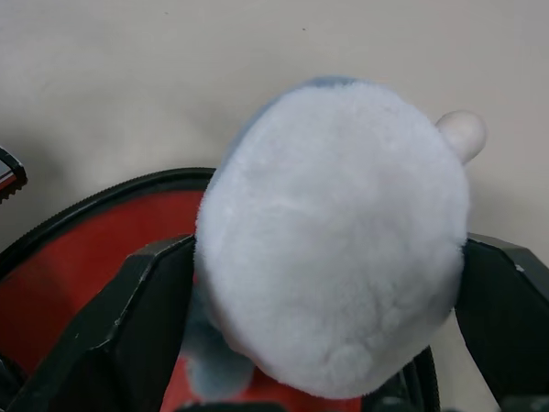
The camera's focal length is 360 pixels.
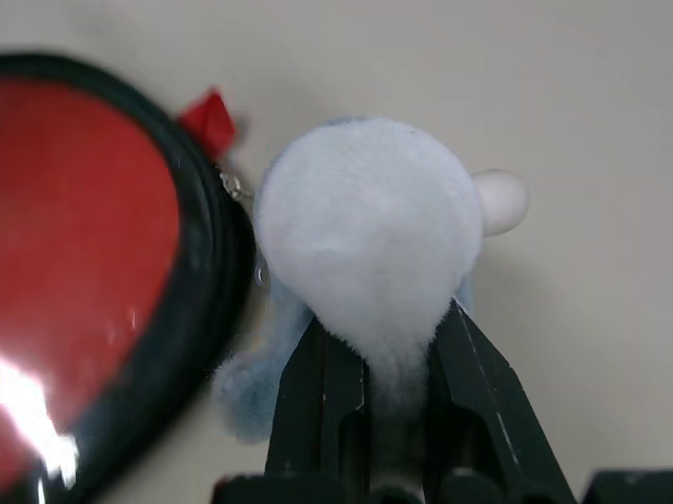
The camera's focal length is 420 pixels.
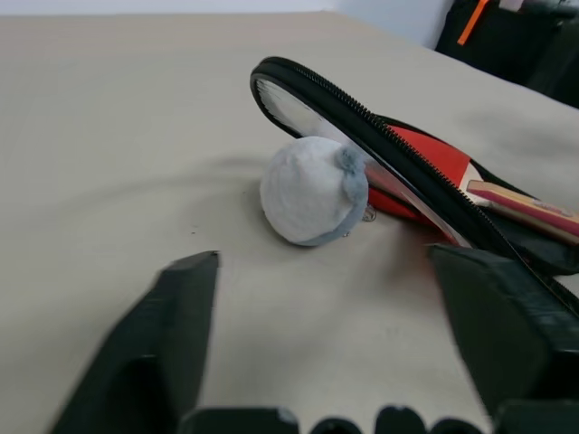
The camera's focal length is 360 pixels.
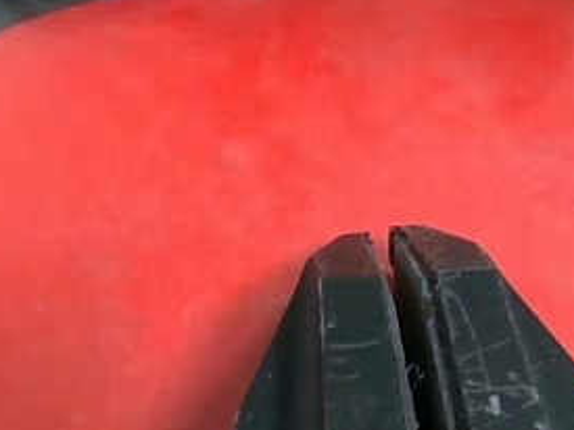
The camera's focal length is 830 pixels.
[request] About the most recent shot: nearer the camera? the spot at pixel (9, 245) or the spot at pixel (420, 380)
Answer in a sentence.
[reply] In the comparison between the spot at pixel (9, 245) and the spot at pixel (420, 380), the closer to the camera is the spot at pixel (420, 380).
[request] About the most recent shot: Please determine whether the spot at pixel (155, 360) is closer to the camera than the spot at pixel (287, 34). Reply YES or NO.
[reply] YES
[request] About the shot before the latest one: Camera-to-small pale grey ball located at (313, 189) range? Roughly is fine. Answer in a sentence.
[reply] Looking through the camera, the small pale grey ball located at (313, 189) is about 8 inches away.
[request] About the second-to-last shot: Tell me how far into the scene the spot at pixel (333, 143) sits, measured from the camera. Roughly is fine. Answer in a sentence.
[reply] The z-distance from the camera to the spot at pixel (333, 143) is 8 inches.
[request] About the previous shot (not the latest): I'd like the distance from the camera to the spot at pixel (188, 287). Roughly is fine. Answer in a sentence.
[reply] By my estimate, the spot at pixel (188, 287) is 3 inches from the camera.
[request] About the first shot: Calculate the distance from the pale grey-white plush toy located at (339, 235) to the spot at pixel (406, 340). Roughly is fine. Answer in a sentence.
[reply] A straight line from the pale grey-white plush toy located at (339, 235) to the spot at pixel (406, 340) would be 1 inch long.
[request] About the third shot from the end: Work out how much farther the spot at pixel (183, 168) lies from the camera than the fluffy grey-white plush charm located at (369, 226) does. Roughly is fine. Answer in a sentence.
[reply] The camera's distance to the spot at pixel (183, 168) is greater than its distance to the fluffy grey-white plush charm located at (369, 226) by 4 inches.
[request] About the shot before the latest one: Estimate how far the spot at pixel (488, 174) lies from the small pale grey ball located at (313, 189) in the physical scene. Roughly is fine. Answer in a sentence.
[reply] distance from the small pale grey ball located at (313, 189) to the spot at pixel (488, 174) is roughly 9 inches
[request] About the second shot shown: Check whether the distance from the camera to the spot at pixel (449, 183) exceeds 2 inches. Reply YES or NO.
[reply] YES
